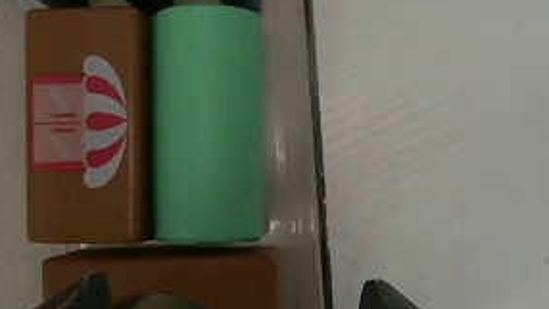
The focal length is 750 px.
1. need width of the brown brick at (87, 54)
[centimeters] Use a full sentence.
The span of the brown brick at (87, 54) from edge to edge is 3.0 centimeters.
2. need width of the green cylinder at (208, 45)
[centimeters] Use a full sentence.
The span of the green cylinder at (208, 45) from edge to edge is 2.8 centimeters.
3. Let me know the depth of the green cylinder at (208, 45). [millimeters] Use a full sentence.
In camera coordinates, the green cylinder at (208, 45) has a depth of 188 millimeters.
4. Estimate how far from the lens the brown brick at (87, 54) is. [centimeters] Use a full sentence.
From the lens, the brown brick at (87, 54) is about 18.8 centimeters away.
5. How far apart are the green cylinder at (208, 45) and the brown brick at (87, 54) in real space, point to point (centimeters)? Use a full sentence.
In the real scene, the green cylinder at (208, 45) and the brown brick at (87, 54) are separated by 3.0 centimeters, point to point.
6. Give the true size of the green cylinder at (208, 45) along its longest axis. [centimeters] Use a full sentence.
The longest visible dimension of the green cylinder at (208, 45) is 5.9 centimeters.
